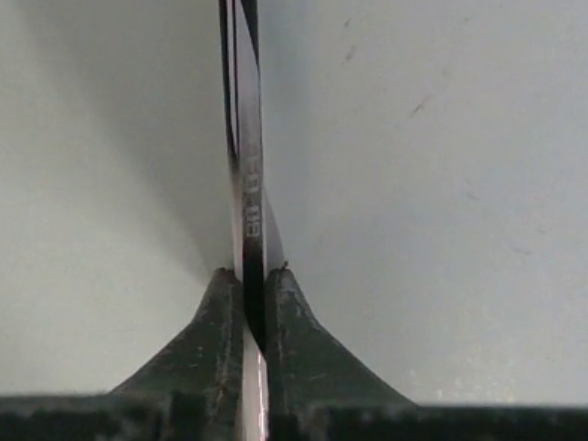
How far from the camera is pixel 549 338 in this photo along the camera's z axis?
16.5cm

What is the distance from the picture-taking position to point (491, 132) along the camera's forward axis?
138mm

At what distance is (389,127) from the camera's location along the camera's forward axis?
136 millimetres

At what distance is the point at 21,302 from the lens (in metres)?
0.151

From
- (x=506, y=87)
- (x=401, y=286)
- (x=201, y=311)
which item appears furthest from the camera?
(x=401, y=286)

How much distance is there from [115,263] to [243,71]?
5.5 centimetres

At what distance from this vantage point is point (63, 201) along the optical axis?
0.458 ft

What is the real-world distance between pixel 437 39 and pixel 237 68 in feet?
0.132

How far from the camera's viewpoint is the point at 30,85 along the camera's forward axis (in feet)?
0.418

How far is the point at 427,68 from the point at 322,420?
0.106 meters

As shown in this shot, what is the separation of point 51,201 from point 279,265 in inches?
2.09

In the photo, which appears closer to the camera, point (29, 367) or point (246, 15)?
point (246, 15)

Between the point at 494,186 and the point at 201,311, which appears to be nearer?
the point at 201,311

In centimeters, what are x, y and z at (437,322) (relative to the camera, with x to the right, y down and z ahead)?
(3.5, 2.5, 16.1)

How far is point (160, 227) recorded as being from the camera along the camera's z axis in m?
0.144

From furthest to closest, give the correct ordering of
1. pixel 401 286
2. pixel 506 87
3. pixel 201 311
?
1. pixel 401 286
2. pixel 506 87
3. pixel 201 311

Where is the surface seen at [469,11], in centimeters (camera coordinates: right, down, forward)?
(3.4, -4.1, 12.6)

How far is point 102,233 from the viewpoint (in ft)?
0.472

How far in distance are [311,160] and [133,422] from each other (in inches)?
4.27

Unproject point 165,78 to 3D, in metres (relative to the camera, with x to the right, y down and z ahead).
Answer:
(-0.026, -0.029, 0.128)

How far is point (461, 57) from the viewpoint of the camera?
0.130m

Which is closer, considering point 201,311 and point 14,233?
point 201,311

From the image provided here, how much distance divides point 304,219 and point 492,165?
4.3 centimetres
